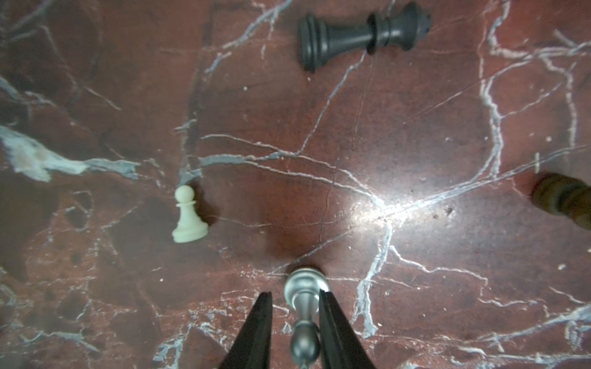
Shift needed to aim at the white pawn standing, excluding any forward motion? Measure in cm.
left 5, up 3
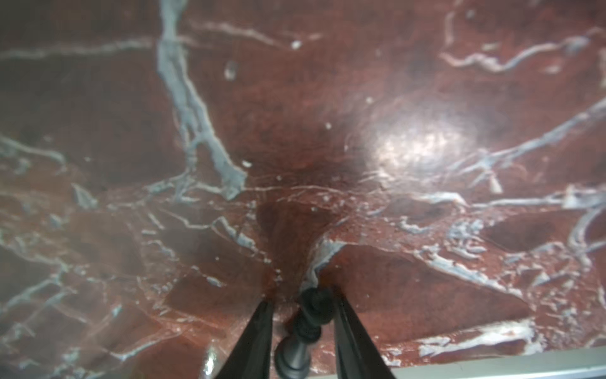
Shift needed to aim at the metal edge rail @ (491, 364), excluding any forward motion? Measure in cm.
right 10, down 5
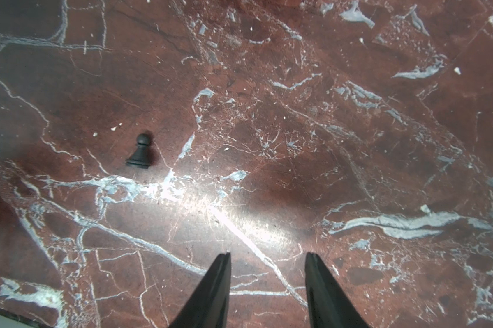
Shift needed to aim at the black pawn, excluding any forward motion? Measure in cm.
left 9, up 2
